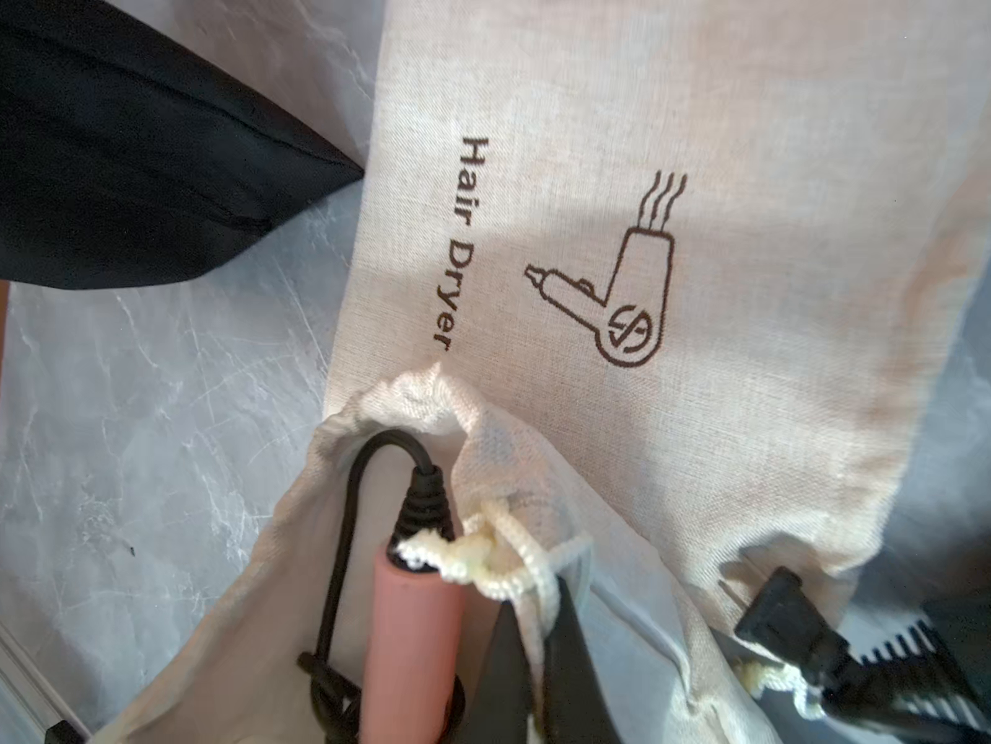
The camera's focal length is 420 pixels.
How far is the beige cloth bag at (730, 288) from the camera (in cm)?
16.5
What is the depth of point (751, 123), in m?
0.144
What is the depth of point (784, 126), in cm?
13.9
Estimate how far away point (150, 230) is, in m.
0.185
